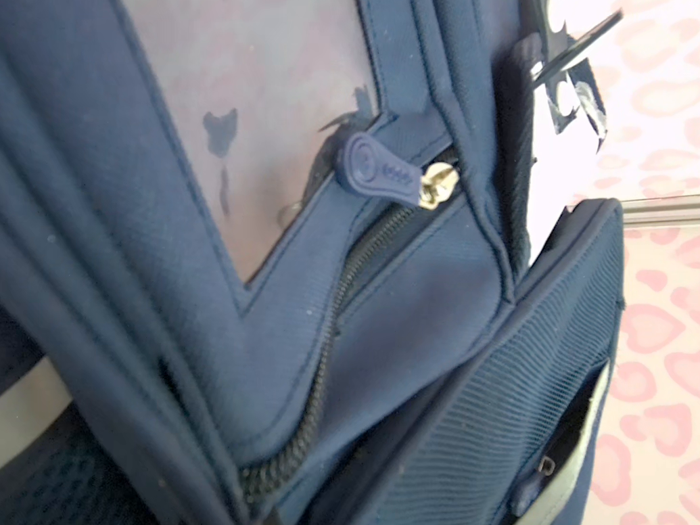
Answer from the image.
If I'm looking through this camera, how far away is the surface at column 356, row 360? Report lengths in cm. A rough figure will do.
11 centimeters.
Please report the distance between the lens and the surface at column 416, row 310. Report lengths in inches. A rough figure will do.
Close to 5 inches.
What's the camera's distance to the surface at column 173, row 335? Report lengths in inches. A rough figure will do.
3 inches from the camera.
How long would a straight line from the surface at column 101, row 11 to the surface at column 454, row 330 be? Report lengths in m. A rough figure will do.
Estimated: 0.11 meters.
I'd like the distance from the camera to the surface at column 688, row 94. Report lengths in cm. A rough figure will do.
Depth: 67 centimeters.
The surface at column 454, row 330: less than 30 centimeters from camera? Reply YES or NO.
YES
